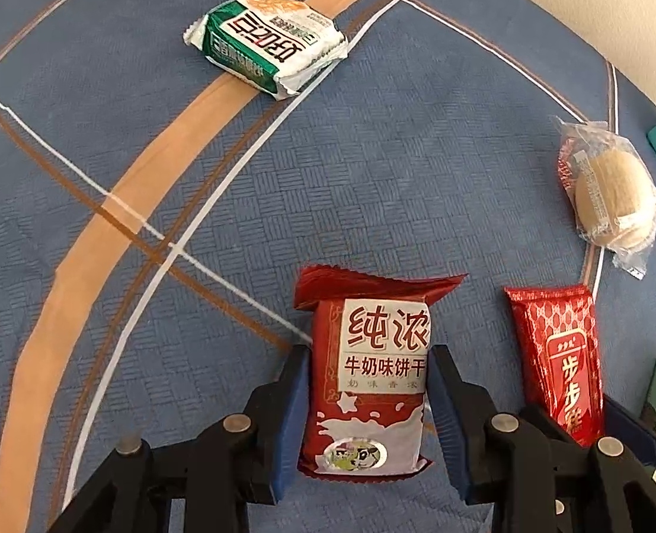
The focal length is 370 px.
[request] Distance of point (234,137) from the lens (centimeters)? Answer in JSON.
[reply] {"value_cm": 15.9}
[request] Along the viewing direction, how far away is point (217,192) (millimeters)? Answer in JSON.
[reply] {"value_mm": 151}
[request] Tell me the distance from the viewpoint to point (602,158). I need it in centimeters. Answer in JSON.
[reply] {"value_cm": 15.3}
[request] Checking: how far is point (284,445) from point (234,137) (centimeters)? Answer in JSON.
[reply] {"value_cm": 13.5}
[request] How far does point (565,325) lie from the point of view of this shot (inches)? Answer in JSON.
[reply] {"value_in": 5.8}
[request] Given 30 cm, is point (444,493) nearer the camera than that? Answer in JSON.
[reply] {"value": true}
